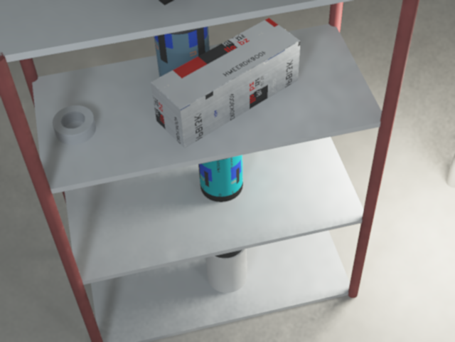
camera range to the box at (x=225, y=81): 93 cm
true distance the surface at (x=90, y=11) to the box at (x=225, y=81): 21 cm
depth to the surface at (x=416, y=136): 156 cm
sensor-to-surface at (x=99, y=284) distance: 134 cm
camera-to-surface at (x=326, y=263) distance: 135 cm
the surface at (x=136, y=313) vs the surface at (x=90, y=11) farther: The surface at (x=136, y=313)
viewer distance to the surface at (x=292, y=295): 131 cm
